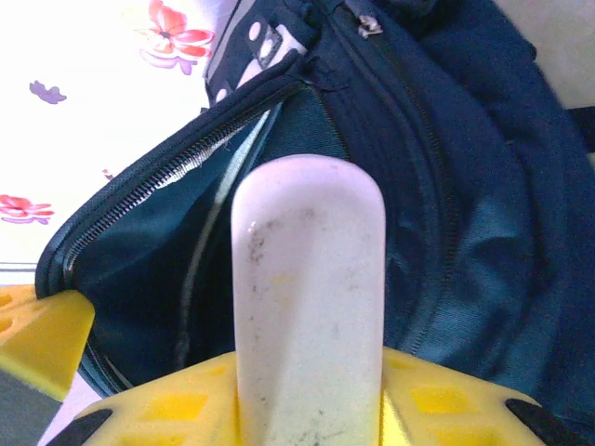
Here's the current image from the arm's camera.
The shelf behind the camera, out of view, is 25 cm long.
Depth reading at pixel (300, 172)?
About 0.065 metres

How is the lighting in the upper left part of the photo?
Very bright and washed out

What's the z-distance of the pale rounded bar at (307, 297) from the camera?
About 0.065 metres

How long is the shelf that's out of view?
25 cm

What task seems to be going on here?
The gripper seems to be working at the opening of a zippered bag.

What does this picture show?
A pale rounded bar and yellow gripper parts are in front of an open dark blue zippered bag, beside a white surface with a red and purple floral pattern.

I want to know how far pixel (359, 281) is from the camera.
About 0.066 metres

